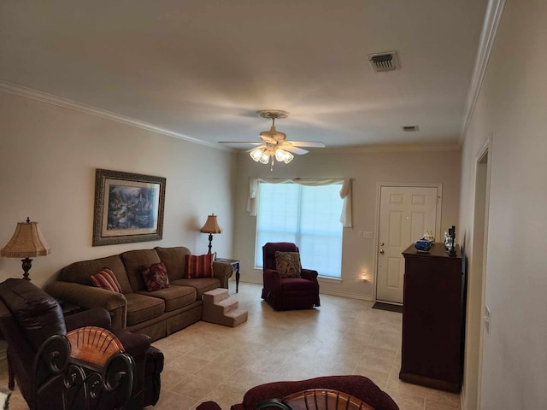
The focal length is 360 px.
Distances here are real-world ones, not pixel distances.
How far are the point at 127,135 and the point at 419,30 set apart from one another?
388 cm

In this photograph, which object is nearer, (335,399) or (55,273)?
(335,399)

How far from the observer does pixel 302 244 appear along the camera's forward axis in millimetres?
6902

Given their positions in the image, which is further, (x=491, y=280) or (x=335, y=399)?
(x=491, y=280)

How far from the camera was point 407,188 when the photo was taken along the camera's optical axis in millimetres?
6062

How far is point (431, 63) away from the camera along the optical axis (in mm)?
2625

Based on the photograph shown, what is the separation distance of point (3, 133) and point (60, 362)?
9.94 feet

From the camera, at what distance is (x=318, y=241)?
6.78 metres

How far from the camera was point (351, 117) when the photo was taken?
4250 mm

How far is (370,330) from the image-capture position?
4754mm

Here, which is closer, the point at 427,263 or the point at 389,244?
the point at 427,263

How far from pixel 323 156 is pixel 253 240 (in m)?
2.15

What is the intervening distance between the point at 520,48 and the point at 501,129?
19.0 inches

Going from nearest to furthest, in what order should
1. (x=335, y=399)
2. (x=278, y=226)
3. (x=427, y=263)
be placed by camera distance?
1. (x=335, y=399)
2. (x=427, y=263)
3. (x=278, y=226)

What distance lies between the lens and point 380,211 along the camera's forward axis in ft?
20.5

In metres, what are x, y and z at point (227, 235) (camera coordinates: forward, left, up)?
(7.24, 0.91, -0.60)

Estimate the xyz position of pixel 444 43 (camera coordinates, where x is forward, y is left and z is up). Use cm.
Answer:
(230, -108, 103)

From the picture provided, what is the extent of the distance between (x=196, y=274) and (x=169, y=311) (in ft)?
3.60

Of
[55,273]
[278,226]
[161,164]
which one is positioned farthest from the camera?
[278,226]

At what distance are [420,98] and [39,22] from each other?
3.09 metres

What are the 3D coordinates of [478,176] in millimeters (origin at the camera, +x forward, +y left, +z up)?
(2752, -1550, 217)

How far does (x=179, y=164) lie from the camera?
580 centimetres

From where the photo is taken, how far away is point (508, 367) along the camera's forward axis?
4.25ft
